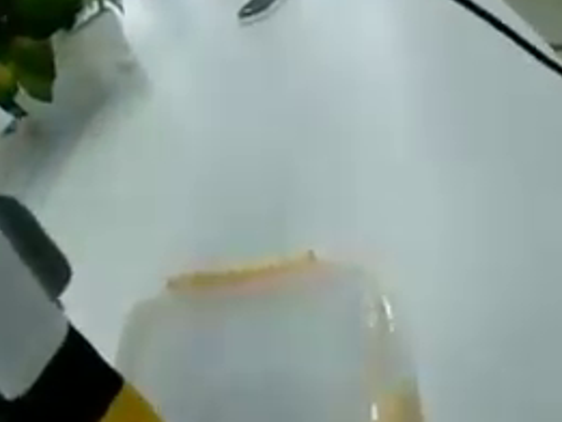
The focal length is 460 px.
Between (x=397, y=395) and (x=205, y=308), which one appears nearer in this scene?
(x=397, y=395)

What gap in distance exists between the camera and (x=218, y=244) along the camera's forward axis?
0.30 metres

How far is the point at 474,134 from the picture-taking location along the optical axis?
0.934ft

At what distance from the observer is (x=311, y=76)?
0.41 m

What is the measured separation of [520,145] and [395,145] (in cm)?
8.5

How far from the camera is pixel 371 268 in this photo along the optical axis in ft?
0.79

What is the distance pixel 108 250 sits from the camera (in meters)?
0.35

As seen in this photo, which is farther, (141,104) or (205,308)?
(141,104)

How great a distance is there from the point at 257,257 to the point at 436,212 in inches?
4.36

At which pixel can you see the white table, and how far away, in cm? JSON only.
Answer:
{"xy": [502, 222], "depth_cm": 22.9}

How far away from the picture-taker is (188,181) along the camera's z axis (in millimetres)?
366

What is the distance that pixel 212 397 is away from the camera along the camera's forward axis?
0.22 meters

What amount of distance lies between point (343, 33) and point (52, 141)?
1.365 ft

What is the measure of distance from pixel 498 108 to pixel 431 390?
0.21 metres

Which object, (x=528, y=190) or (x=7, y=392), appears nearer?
(x=7, y=392)

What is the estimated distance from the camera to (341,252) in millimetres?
256

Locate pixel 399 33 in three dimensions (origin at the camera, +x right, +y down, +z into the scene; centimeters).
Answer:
(11.3, -18.1, 42.0)

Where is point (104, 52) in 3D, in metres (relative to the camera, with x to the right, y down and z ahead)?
(-0.235, -0.216, 0.549)
